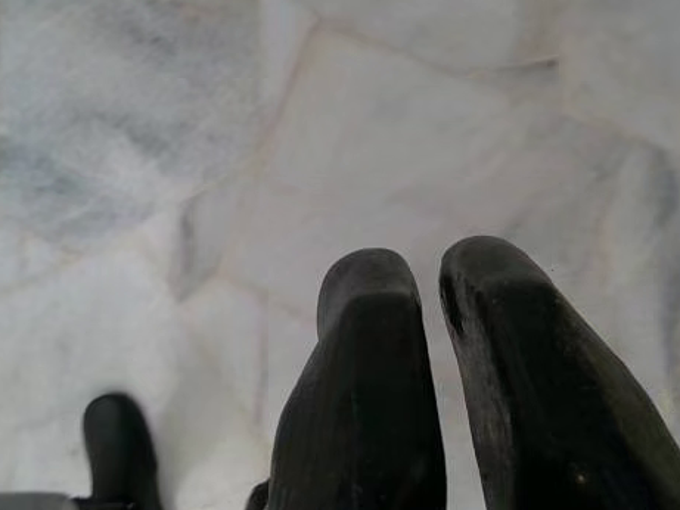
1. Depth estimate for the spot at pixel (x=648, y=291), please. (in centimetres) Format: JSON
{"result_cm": 63.9}
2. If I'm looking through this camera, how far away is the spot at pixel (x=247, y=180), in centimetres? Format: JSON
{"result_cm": 67.5}
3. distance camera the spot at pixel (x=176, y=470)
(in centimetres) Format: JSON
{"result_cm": 66.9}
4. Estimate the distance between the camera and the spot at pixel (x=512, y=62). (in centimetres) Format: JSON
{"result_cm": 65.8}
